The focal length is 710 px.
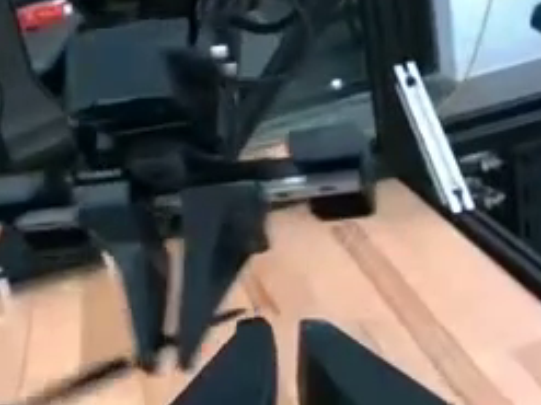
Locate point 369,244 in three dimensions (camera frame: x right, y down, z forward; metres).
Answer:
(0.085, 0.037, 0.638)

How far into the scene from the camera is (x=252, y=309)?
56.9 cm

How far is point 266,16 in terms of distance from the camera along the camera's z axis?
1.173 feet

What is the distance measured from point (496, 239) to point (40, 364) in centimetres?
38.5

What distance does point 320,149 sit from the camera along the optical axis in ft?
1.040

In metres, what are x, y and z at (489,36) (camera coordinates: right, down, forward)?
(0.969, -0.741, 3.305)

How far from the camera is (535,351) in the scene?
46.6 cm

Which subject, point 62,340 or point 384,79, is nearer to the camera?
point 62,340

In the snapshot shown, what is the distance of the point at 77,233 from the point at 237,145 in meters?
0.104

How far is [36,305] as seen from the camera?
0.645 meters

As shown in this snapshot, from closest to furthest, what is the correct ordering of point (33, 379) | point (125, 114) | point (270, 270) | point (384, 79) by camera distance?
point (125, 114)
point (33, 379)
point (270, 270)
point (384, 79)

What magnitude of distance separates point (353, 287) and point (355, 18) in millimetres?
272

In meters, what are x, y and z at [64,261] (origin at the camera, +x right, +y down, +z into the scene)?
(-0.209, 0.060, 0.698)

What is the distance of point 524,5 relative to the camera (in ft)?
10.485

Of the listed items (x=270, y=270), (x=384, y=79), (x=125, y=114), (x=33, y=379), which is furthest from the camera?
(x=384, y=79)

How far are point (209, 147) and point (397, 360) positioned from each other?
0.746 ft

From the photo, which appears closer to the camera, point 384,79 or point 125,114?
point 125,114

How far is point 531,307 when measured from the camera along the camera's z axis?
513 mm

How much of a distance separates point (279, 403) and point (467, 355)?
0.420 feet

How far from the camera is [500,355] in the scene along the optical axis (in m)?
0.469

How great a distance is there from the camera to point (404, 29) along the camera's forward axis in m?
0.693

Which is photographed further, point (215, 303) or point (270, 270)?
point (270, 270)

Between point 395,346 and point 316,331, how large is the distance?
40.7 cm
